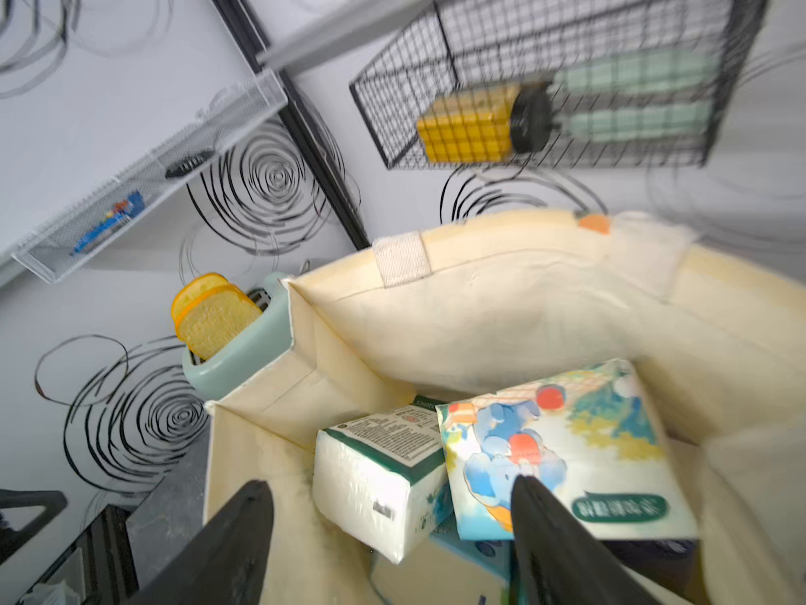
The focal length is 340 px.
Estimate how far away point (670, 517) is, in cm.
17.5
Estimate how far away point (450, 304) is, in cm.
28.3
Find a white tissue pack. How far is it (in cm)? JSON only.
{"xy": [382, 492], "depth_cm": 22.1}
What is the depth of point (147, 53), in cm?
53.9
